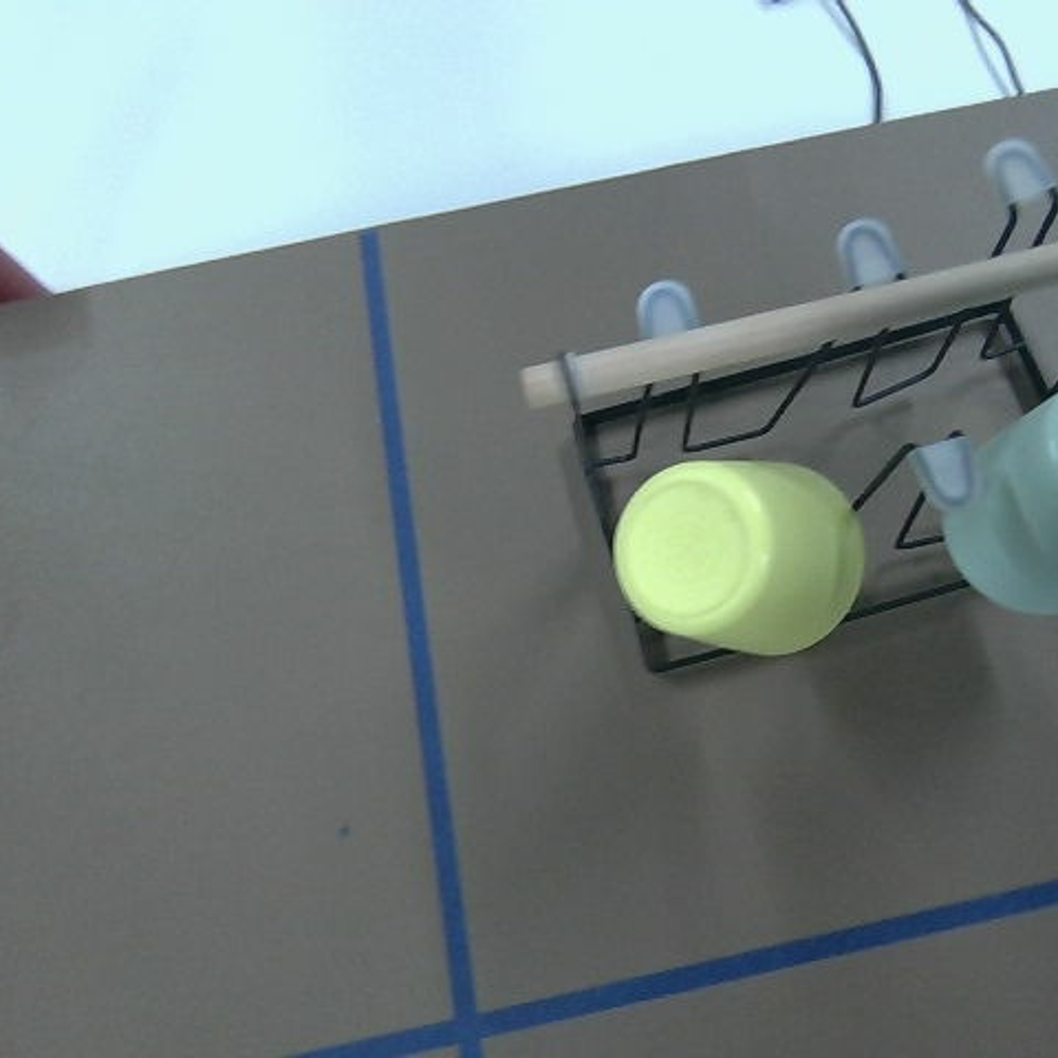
Planning a pinch grasp on the cup at (737, 556): how wide is it?
Options: 39 millimeters | 63 millimeters | 14 millimeters | 24 millimeters
Answer: 63 millimeters
Camera distance of the cup at (737, 556)?
Options: 90 millimeters | 322 millimeters | 170 millimeters | 47 millimeters
Answer: 322 millimeters
